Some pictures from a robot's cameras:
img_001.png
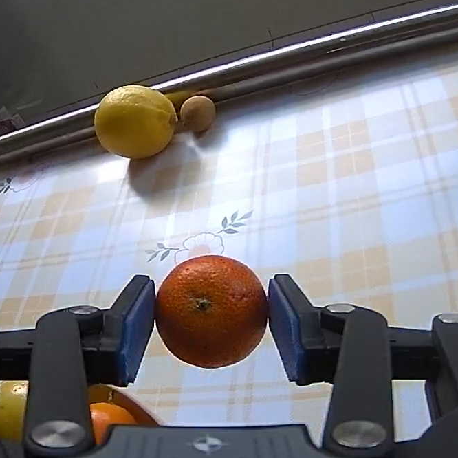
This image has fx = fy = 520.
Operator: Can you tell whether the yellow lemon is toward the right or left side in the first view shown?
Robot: left
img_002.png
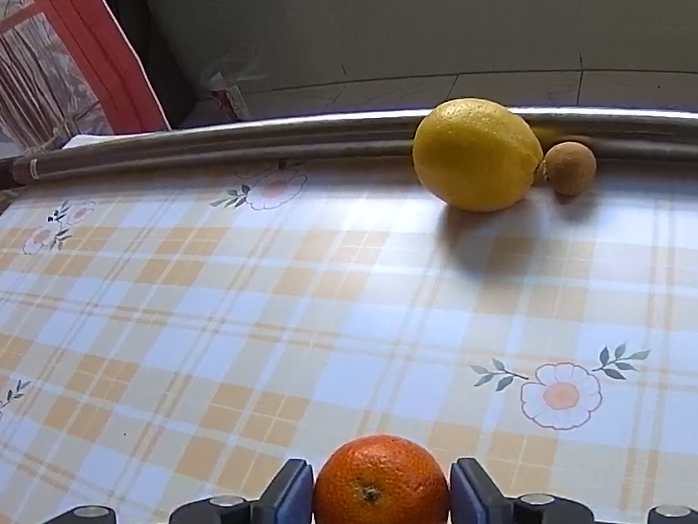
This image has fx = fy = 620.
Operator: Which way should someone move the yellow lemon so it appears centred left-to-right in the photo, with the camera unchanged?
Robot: left
